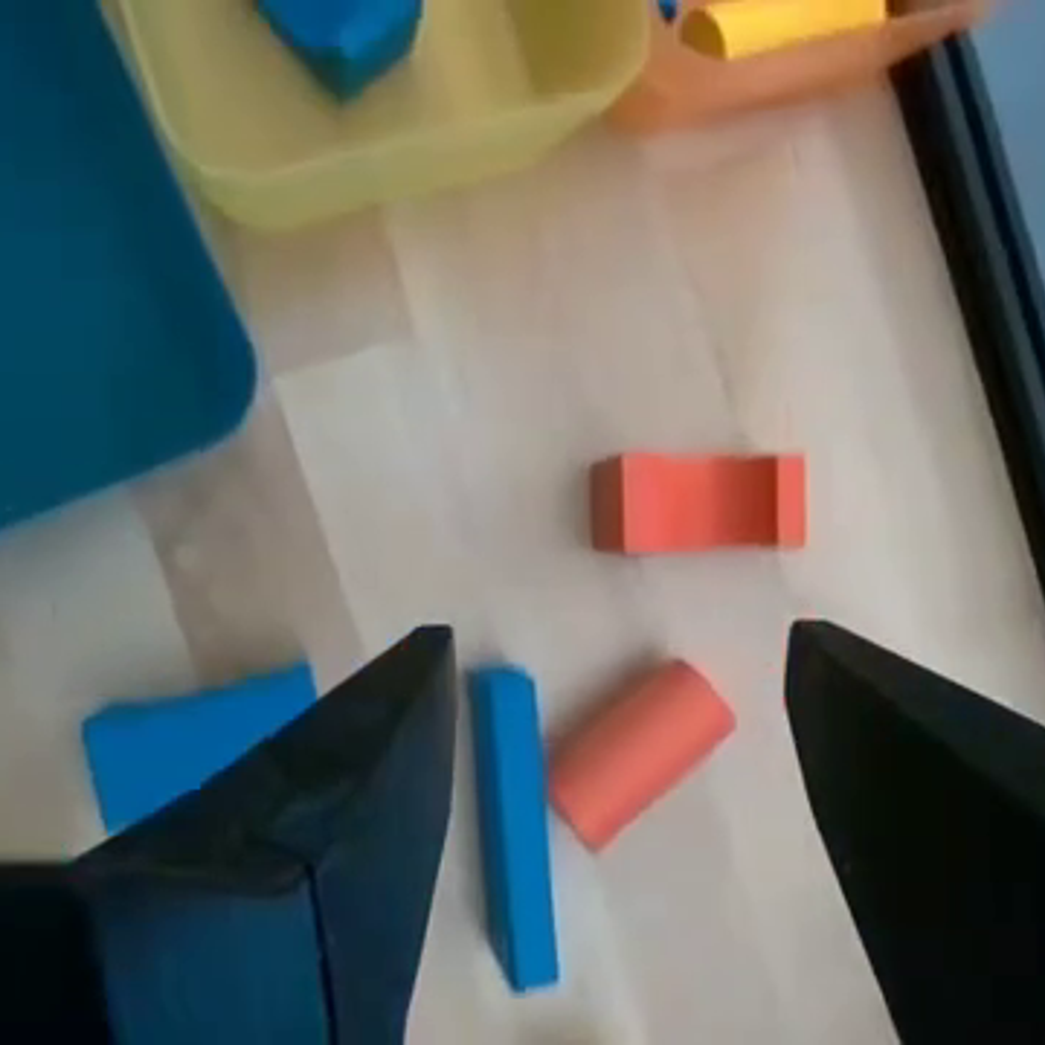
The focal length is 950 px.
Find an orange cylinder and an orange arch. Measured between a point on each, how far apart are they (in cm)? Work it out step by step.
Orange cylinder: pixel (634, 747), depth ~ 28.4 cm
Orange arch: pixel (695, 500), depth ~ 30.1 cm
Offset across the image ~ 7.7 cm
Depth offset = 30.1 - 28.4 = 1.7 cm
Straight-line distance = sqrt(offset across the image**2 + depth offset**2) = sqrt(7.7**2 + 1.7**2) = 7.9 cm
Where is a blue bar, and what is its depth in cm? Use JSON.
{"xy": [512, 828], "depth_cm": 27.1}
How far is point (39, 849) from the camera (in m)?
0.266
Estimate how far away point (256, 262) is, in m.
0.283
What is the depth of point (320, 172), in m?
0.229
